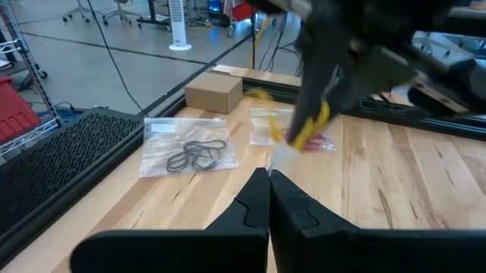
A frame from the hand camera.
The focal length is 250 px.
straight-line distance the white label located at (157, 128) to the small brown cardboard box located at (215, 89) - 15.6 cm
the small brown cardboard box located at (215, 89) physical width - 13.1 cm
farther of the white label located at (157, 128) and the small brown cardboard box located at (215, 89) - the small brown cardboard box
